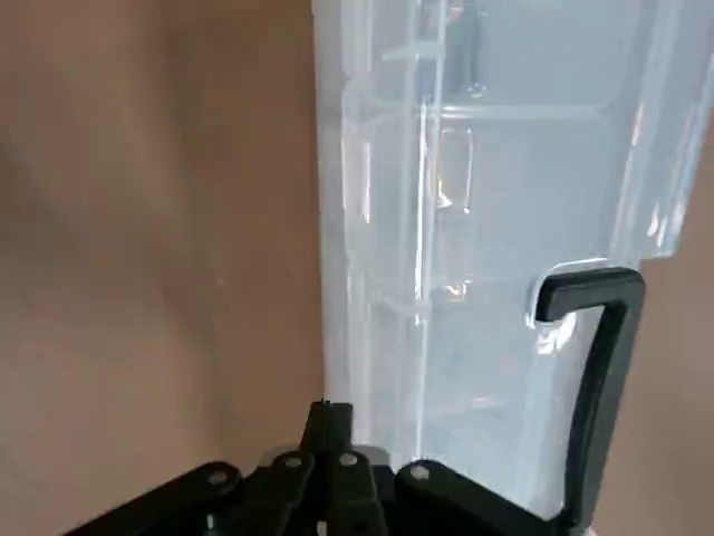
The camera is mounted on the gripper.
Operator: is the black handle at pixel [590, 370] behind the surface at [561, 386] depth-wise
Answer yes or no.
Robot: no
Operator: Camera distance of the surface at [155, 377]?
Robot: about 23.8 cm
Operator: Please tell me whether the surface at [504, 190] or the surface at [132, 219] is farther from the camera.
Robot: the surface at [504, 190]
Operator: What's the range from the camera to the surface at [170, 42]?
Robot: about 19.0 cm
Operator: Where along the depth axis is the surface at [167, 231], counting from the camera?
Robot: about 21.5 cm
